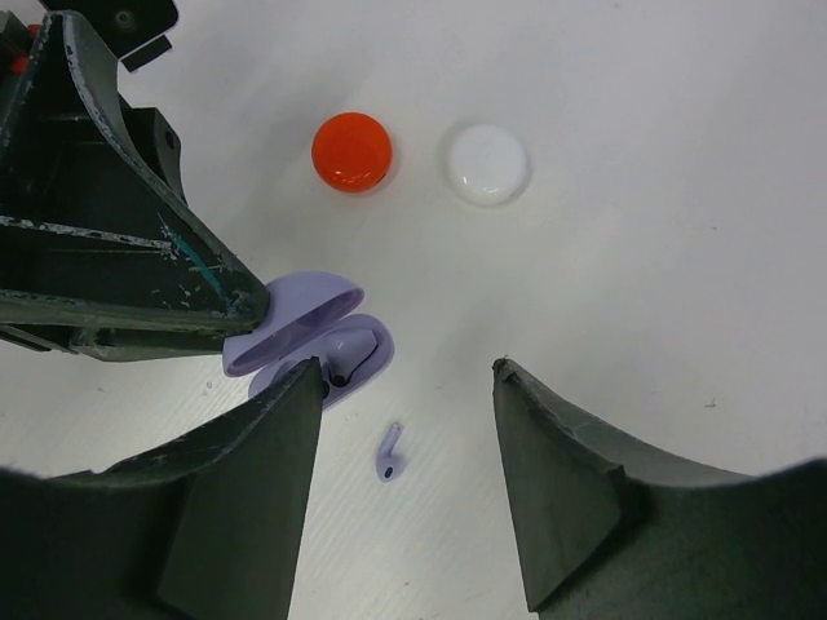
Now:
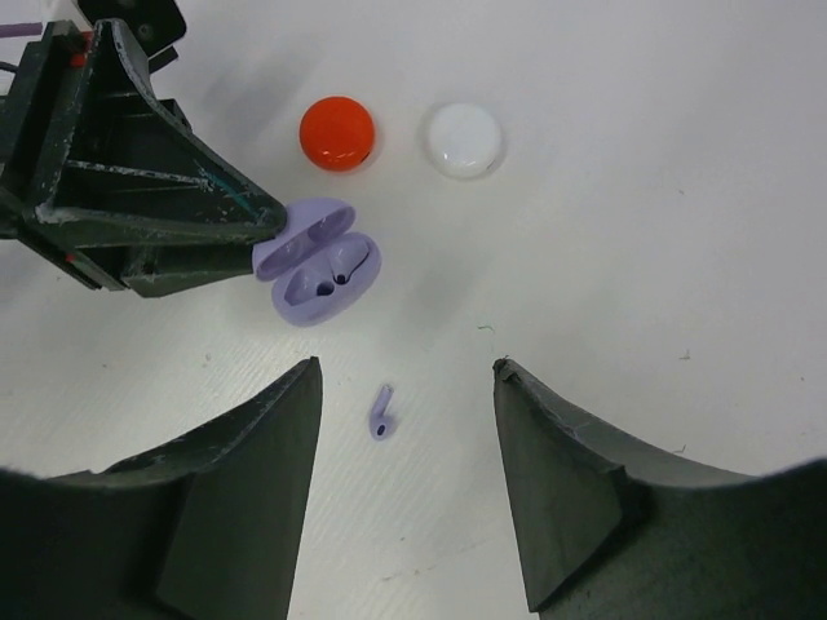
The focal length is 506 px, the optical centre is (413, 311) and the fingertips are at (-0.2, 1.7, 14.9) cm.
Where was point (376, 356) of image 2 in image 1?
[385, 391]
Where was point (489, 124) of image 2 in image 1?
[514, 149]
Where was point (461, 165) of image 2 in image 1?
[483, 192]
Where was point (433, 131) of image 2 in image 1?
[454, 153]
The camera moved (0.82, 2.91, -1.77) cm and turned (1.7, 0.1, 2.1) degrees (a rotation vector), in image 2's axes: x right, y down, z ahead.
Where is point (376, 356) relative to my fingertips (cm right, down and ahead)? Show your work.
Match in image 1: (385, 391)
Lens distortion: small
With the camera's turn undone = (385, 391) rotated by (-1.7, -0.1, -2.1) degrees = (387, 407)
Disparity in y = 407 − 356 = 51 px
Pixels from centre = 407 − 311 = 96 px
Depth = (focal length × move down − pixels from centre × move ahead) / disparity = (506 × 2.91 − 96 × (-1.77)) / 51 = (1472.46 − (-169.92)) / 51 = 1642.38 / 51 = 32.2 cm
Right of the camera = (x − centre x) × depth / focal length = (376 − 413) × 32.2 / 506 = -2.4 cm
Down from the camera = (y − centre y) × depth / focal length = (356 − 311) × 32.2 / 506 = 2.9 cm
Offset = (right, down, depth) − fingertips = (-2.4, 2.9, 32.2) − (-0.2, 1.7, 14.9) = (-2.2, 1.2, 17.3) cm
Between the fingers? no
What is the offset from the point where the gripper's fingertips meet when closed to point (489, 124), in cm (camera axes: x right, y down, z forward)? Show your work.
Match in image 1: (514, 149)
Lens distortion: small
With the camera's turn undone = (514, 149) rotated by (-1.7, -0.1, -2.1) degrees = (506, 162)
Disparity in y = 162 − 124 = 38 px
Pixels from centre = 162 − 311 = -149 px
Depth = (focal length × move down − pixels from centre × move ahead) / disparity = (506 × 2.91 − (-149) × (-1.77)) / 38 = (1472.46 − 263.73) / 38 = 1208.73 / 38 = 31.8 cm
Right of the camera = (x − centre x) × depth / focal length = (489 − 413) × 31.8 / 506 = 4.8 cm
Down from the camera = (y − centre y) × depth / focal length = (124 − 311) × 31.8 / 506 = -11.8 cm
Offset = (right, down, depth) − fingertips = (4.8, -11.8, 31.8) − (-0.2, 1.7, 14.9) = (5.0, -13.5, 16.9) cm
Between the fingers? no
